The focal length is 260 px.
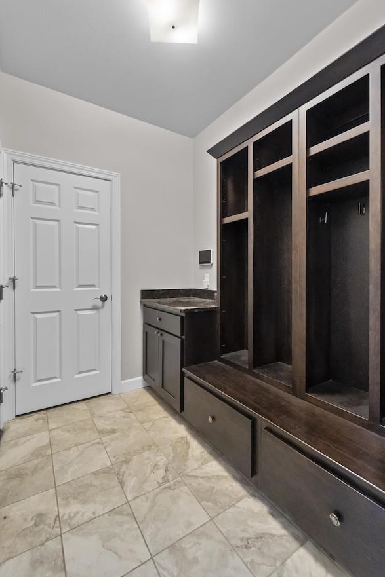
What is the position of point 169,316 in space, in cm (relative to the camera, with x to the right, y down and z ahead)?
(-19, 24, 222)

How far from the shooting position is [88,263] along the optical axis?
2476mm

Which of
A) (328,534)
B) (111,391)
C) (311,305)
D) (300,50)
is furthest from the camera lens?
(111,391)

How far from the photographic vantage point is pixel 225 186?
216 cm

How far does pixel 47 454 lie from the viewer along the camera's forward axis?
70.0 inches

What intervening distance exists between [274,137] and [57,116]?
1.90 m

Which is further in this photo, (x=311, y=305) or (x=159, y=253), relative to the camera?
(x=159, y=253)

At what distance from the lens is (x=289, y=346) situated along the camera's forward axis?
6.47ft

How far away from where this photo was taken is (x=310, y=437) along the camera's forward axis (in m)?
1.15

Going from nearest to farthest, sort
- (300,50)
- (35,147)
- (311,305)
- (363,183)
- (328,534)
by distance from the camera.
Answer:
(328,534) < (363,183) < (311,305) < (300,50) < (35,147)

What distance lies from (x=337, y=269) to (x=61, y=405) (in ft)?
8.30

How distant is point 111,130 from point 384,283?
105 inches

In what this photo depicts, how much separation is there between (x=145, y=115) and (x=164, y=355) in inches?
94.2

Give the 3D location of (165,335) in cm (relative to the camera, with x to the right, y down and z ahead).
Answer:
(-23, 41, 228)

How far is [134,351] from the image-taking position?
2732 millimetres

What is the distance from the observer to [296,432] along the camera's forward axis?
1.19 meters

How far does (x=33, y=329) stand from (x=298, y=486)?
2.20 meters

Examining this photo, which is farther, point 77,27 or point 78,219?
point 78,219

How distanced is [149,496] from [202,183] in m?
2.77

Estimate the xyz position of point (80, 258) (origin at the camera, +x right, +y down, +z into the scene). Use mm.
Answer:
(-1046, -286, 2432)

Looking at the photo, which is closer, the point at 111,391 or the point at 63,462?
the point at 63,462

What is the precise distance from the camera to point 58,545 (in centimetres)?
118

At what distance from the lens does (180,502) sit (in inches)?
54.5
